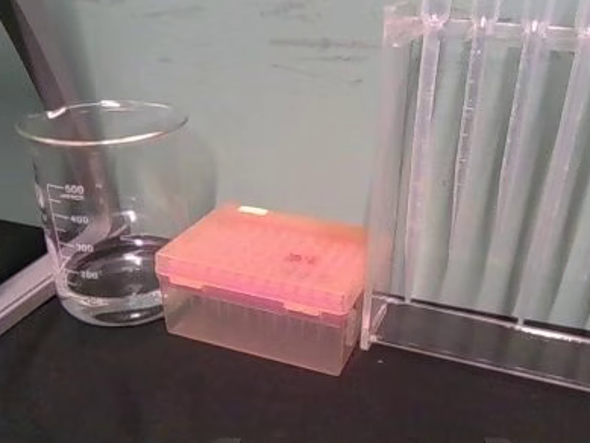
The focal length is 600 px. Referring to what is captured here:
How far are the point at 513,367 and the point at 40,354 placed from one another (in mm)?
269

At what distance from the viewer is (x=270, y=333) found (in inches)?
12.99

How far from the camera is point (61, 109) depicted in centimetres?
38.7

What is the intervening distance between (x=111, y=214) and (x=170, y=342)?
0.266 feet

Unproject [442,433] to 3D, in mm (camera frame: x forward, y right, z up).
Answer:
(283, 72, -104)

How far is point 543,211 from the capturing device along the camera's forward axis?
34.2cm

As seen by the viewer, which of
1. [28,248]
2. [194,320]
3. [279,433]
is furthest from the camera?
[28,248]

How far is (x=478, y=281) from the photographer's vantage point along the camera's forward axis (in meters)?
0.376

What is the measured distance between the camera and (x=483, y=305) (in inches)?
14.96

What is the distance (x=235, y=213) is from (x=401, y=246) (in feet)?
0.358

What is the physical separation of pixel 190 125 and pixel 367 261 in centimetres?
15.8

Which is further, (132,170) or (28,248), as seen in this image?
(28,248)

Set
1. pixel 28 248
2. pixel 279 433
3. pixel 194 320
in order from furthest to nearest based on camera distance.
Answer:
pixel 28 248, pixel 194 320, pixel 279 433

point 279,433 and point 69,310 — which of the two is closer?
point 279,433

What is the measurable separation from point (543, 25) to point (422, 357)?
186 millimetres

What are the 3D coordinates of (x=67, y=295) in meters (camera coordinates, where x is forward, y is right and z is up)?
(0.366, -0.136, -0.045)

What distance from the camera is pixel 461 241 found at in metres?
0.370

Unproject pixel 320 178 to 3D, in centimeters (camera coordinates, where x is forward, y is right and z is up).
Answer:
(39.1, 1.7, 2.8)

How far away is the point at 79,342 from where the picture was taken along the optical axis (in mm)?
353

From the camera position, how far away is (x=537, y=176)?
0.338 meters

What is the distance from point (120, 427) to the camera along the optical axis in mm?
289

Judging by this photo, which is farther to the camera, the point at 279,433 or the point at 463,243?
the point at 463,243

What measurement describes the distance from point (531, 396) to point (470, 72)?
177 millimetres
